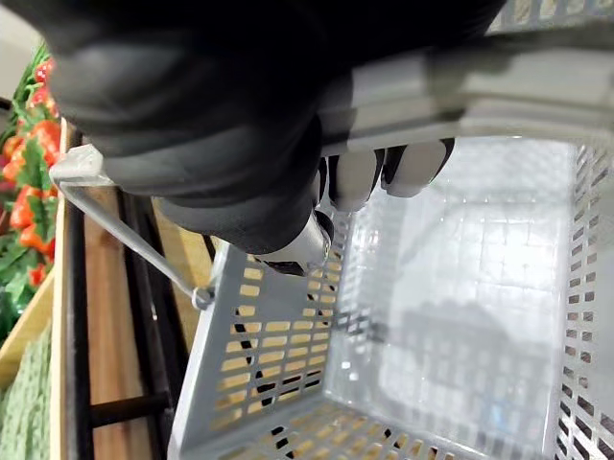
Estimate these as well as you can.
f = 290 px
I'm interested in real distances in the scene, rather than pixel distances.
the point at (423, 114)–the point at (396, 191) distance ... 5 centimetres.
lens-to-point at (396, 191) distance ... 11 centimetres.
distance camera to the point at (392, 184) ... 10 centimetres.
